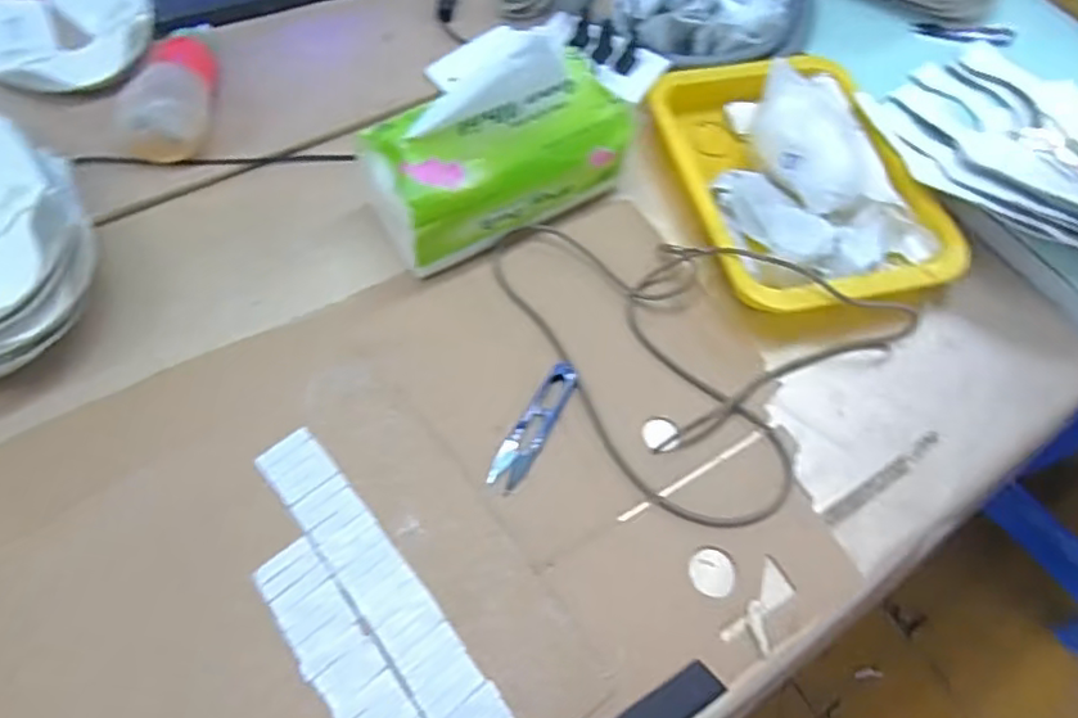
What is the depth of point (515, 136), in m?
0.512
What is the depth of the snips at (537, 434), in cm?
51.8
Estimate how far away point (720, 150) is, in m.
0.591
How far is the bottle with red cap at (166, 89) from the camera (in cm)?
62.0
